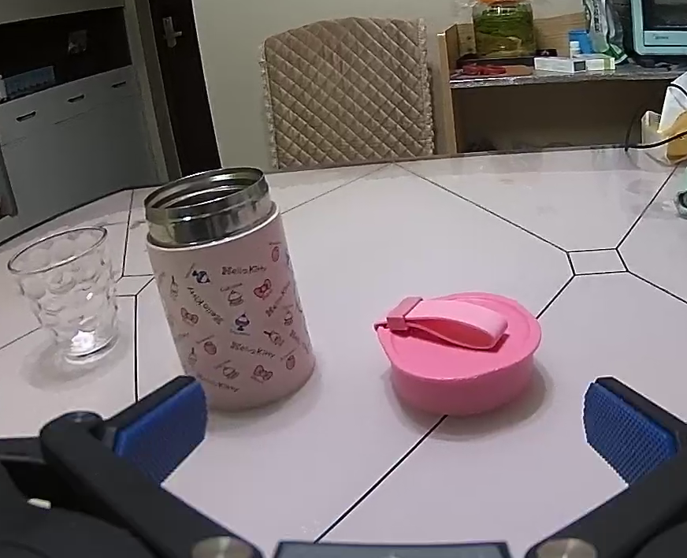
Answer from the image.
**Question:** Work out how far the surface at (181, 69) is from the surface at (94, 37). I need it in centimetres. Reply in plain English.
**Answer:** The distance separating the surface at (181, 69) and the surface at (94, 37) is roughly 56.3cm.

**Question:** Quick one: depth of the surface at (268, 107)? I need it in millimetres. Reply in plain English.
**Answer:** The distance between the lens and the surface at (268, 107) is 1442mm.

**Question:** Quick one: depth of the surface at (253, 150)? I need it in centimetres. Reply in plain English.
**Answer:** From where the picture was taken, the surface at (253, 150) is about 169.4cm away.

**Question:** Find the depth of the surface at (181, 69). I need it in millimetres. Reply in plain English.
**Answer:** Seen from the camera, the surface at (181, 69) lies at a depth of 3154mm.

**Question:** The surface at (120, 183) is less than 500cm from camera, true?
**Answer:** Yes

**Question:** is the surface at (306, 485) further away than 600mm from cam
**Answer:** No

